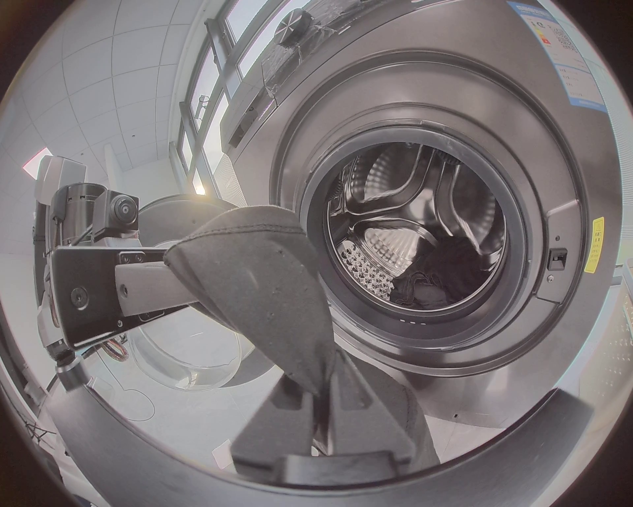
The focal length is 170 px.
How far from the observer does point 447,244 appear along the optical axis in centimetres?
36.3

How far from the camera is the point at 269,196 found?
11.89 inches

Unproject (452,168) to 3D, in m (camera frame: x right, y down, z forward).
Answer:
(0.307, -0.191, 0.303)

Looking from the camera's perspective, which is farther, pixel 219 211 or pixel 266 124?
pixel 219 211

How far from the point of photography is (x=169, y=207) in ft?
0.79

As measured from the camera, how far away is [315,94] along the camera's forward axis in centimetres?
15.7

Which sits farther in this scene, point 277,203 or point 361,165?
point 361,165

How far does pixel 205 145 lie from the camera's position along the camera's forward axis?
187.7cm

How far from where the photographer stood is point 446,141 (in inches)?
4.31

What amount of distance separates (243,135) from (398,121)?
0.899 feet

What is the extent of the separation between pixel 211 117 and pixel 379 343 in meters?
2.50

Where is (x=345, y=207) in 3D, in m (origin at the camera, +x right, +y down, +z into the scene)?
(0.091, -0.151, 0.557)

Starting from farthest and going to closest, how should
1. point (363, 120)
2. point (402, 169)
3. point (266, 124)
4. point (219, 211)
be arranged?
point (402, 169) → point (219, 211) → point (266, 124) → point (363, 120)

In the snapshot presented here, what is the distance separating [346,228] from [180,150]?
415.2 centimetres

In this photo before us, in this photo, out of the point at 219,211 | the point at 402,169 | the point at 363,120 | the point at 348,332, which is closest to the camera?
the point at 363,120

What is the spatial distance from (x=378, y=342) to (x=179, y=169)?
14.035ft

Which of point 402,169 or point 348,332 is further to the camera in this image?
point 402,169

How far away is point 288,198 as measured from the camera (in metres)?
0.28

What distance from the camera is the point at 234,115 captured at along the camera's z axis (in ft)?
0.82

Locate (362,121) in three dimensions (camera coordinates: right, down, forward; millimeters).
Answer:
(47, -139, 152)

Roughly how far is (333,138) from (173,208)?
0.29m

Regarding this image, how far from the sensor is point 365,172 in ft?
1.55

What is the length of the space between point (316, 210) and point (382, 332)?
0.793 ft
